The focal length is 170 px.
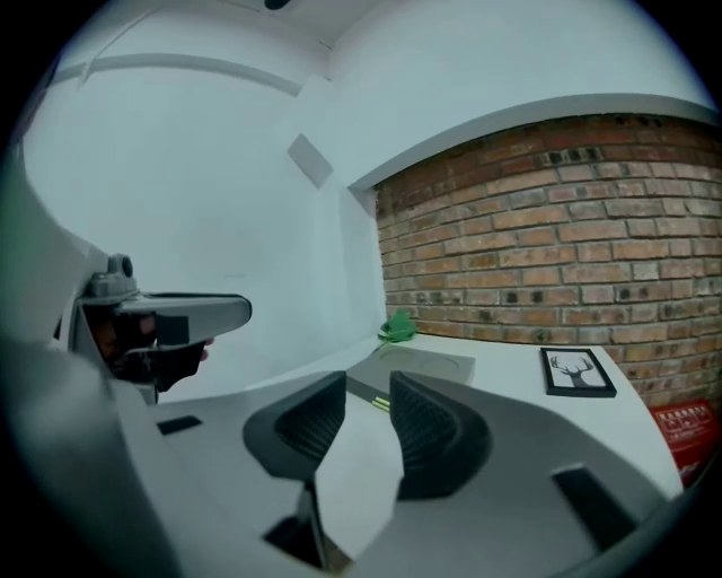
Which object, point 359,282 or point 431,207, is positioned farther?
point 359,282

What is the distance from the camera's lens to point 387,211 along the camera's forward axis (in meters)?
0.74

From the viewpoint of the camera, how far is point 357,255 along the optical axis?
27.96 inches

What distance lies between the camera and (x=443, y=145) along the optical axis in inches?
17.41

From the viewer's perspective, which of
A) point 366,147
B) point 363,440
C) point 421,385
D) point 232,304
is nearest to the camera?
point 421,385

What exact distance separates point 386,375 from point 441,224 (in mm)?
535

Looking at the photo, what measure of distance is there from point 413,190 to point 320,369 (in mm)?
742

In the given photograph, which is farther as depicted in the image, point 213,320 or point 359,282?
point 359,282

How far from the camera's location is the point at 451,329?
573 millimetres

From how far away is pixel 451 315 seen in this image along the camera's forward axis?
22.51 inches

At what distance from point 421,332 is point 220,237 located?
0.84 metres

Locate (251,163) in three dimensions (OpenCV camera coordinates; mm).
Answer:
(-482, -512, 532)

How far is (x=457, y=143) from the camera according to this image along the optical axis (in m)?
0.43

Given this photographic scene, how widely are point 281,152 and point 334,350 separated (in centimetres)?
95.7

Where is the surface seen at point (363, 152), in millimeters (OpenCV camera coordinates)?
(-14, -543, 587)

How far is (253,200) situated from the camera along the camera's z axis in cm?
55.1

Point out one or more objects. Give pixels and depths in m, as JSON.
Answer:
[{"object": "box", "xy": [424, 367], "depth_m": 0.328}]

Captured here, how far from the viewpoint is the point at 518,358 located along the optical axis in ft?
1.12
